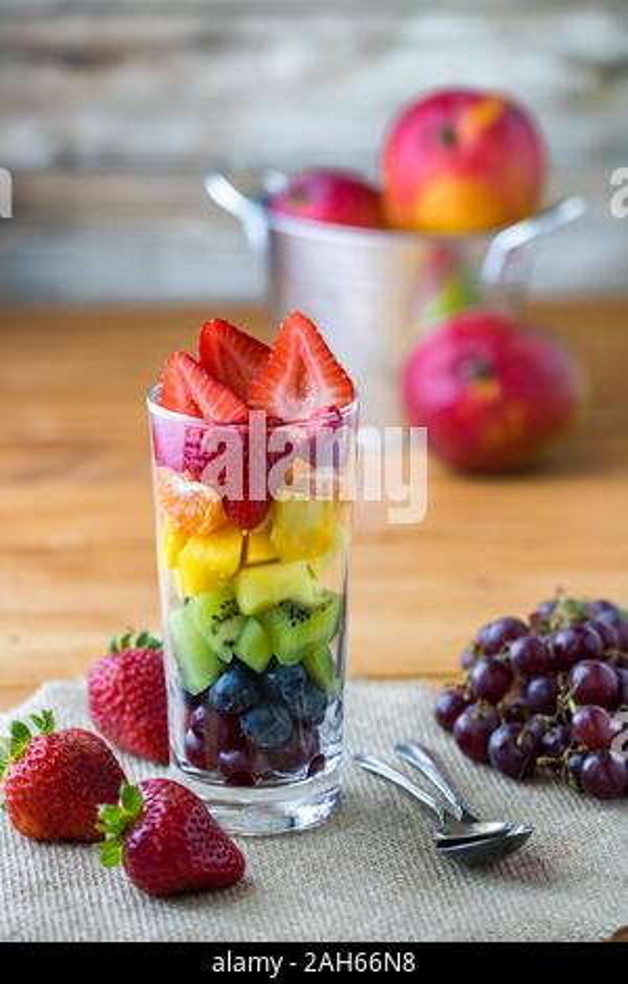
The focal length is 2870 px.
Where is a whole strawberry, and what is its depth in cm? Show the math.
Location: (168, 840)
Edge pixels: (101, 807), (241, 876)
Apparent size = sqrt((241 - 101)^2 + (876 - 807)^2) = 156 px
Physical size: about 5.2 cm
Depth = focal length * physical size / apparent size = 2870 * 5.2 / 156 = 95.7 cm
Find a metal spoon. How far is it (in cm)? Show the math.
Location: (453, 828)
Edge pixels: (354, 758), (505, 855)
Apparent size = sqrt((505 - 354)^2 + (855 - 758)^2) = 179 px
Physical size: about 6.2 cm
Depth = focal length * physical size / apparent size = 2870 * 6.2 / 179 = 99.4 cm
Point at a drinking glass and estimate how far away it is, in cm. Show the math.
Location: (254, 610)
Edge pixels: (250, 417), (262, 832)
Apparent size = sqrt((262 - 250)^2 + (832 - 417)^2) = 415 px
Physical size: about 14.4 cm
Depth = focal length * physical size / apparent size = 2870 * 14.4 / 415 = 99.6 cm
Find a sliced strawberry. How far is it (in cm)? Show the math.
Location: (300, 373)
Edge pixels: (294, 419), (304, 317)
Apparent size = sqrt((304 - 294)^2 + (419 - 317)^2) = 102 px
Physical size: about 3.5 cm
Depth = focal length * physical size / apparent size = 2870 * 3.5 / 102 = 98.5 cm
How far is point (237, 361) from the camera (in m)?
0.998
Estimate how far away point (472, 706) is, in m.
1.080
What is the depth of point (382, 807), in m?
1.034
